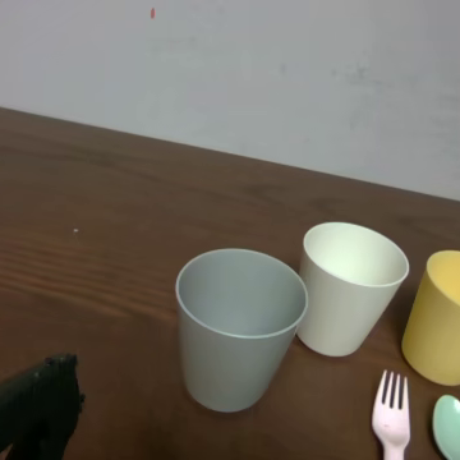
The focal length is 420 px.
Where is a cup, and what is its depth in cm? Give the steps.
Pixel: (240, 291)
Edge pixels: (239, 250), (248, 406)
Span in the image = sqrt((248 - 239)^2 + (406 - 250)^2) = 156 px
True span ≈ 10.0 cm
Distance from the camera = focal length * true span / span in the image = 420 * 10.0 / 156 = 26.9 cm
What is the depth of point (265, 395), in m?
0.281
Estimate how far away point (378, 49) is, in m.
0.518
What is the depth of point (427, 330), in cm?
30.1
